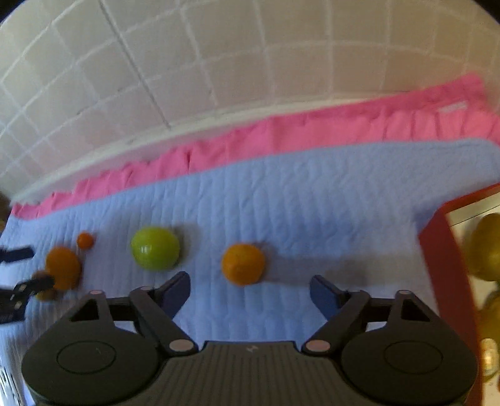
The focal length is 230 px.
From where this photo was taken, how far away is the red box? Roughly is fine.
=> 14 centimetres.
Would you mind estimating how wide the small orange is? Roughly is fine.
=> 4 centimetres.
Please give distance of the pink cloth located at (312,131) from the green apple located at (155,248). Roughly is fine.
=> 22 centimetres.
